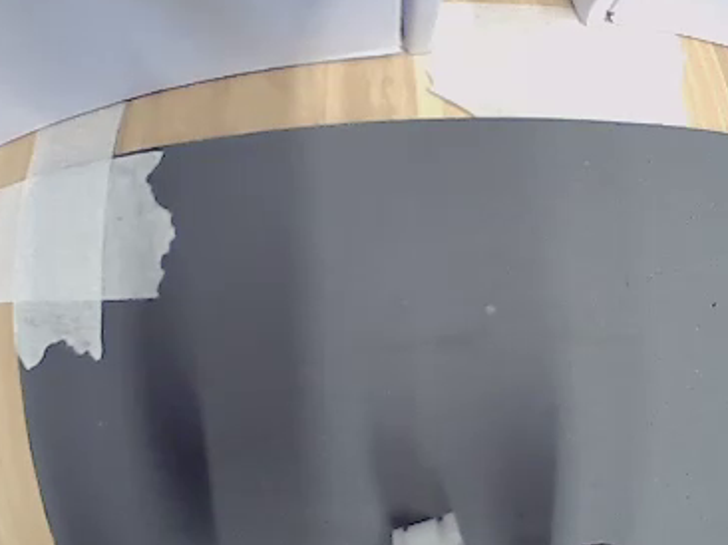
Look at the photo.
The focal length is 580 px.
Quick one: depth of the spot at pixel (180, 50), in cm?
Roughly 9 cm

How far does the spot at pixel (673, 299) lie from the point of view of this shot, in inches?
Roughly 4 in

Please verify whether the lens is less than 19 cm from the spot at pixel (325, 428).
Yes

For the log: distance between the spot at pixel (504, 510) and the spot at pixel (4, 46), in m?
Roughly 0.13 m

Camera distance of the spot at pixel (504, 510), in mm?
Roughly 94 mm

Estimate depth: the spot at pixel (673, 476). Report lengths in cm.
Roughly 9 cm

